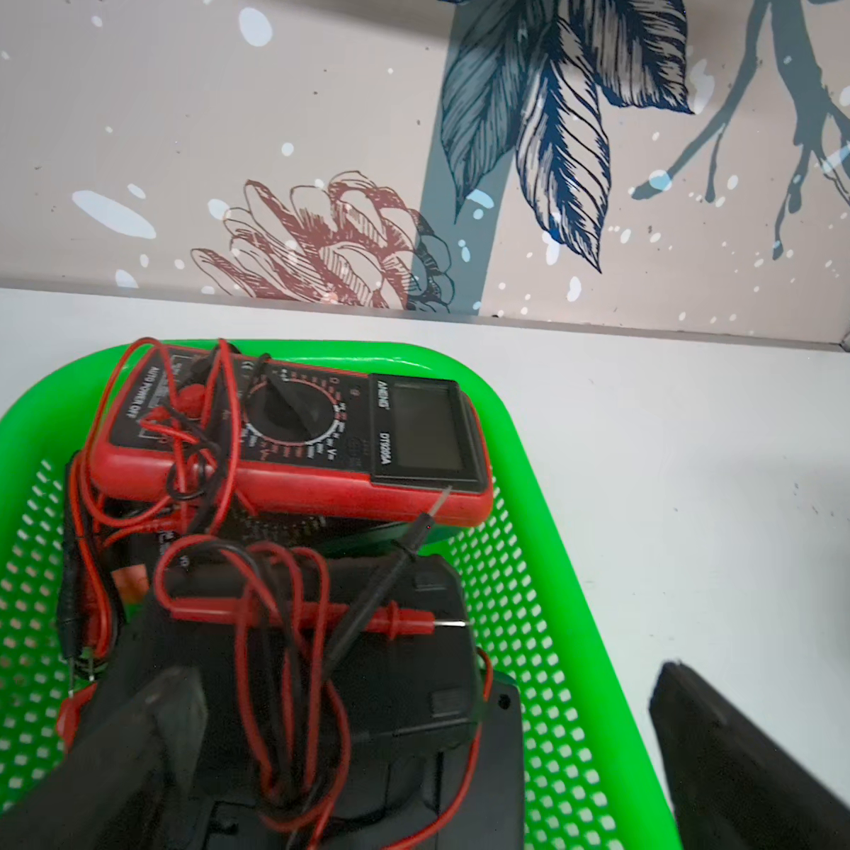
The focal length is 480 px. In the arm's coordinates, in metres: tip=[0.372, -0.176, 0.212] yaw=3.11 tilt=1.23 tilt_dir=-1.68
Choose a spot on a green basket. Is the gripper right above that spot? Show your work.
Green basket: at (29, 411)
Going straight down, the gripper lands at: (371, 770)
Gap right in the picture ≈ -0.177 m
Gap up in the picture ≈ 0.134 m
Picture right, in the arm's axes = (cos(yaw), sin(yaw)) = (cos(3.11), sin(3.11)) = (-1.000, 0.032)
Picture up, in the arm's axes = (-sin(yaw), cos(yaw)) = (-0.032, -1.000)
Move = gap right × picture right + gap up × picture up = -0.177 × (-1.000, 0.032) + 0.134 × (-0.032, -1.000) = (0.173, -0.140) m
Goal = tip + move = (0.372, -0.176) + (0.173, -0.140) = (0.545, -0.316) m
Distance to move = √(0.173² + (-0.140)²) = 0.223 m
Lined up (within 0.02 m)? 0.223 ≥ 0.02, so no
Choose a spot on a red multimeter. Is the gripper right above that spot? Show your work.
Red multimeter: at (287, 433)
Going straight down, the gripper lands at: (371, 770)
Gap right in the picture ≈ -0.051 m
Gap up in the picture ≈ 0.124 m
Picture right, in the arm's axes = (cos(yaw), sin(yaw)) = (cos(3.11), sin(3.11)) = (-1.000, 0.032)
Picture up, in the arm's axes = (-sin(yaw), cos(yaw)) = (-0.032, -1.000)
Move = gap right × picture right + gap up × picture up = -0.051 × (-1.000, 0.032) + 0.124 × (-0.032, -1.000) = (0.047, -0.126) m
Goal = tip + move = (0.372, -0.176) + (0.047, -0.126) = (0.419, -0.302) m
Distance to move = √(0.047² + (-0.126)²) = 0.134 m
Lined up (within 0.02 m)? 0.134 ≥ 0.02, so no
